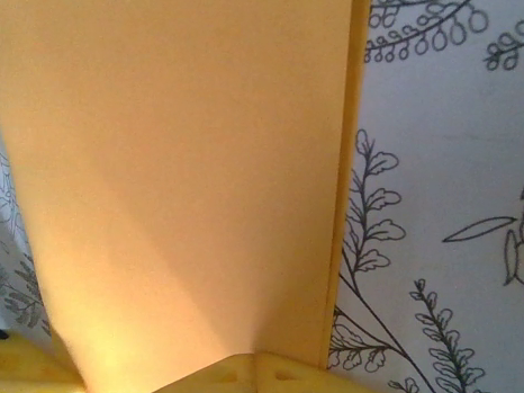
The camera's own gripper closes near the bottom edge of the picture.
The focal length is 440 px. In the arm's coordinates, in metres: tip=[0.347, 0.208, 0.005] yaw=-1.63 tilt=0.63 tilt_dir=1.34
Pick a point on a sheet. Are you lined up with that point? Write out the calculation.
Sheet: pixel (172, 140)
Where the gripper would land, going straight down: (258, 373)
Error right in the image ≈ -0.020 m
Error up in the image ≈ 0.048 m
Image right, in the arm's axes = (cos(yaw), sin(yaw)) = (cos(-1.63), sin(-1.63)) = (-0.059, -0.998)
Image up, in the arm's axes = (-sin(yaw), cos(yaw)) = (0.998, -0.059)
Move = error right × image right + error up × image up = -0.020 × (-0.059, -0.998) + 0.048 × (0.998, -0.059) = (0.049, 0.017) m
New position = tip + move = (0.347, 0.208) + (0.049, 0.017) = (0.396, 0.225) m
Distance to move = √(0.049² + 0.017²) = 0.052 m
Lined up (within 0.02 m)? 0.052 ≥ 0.02, so no
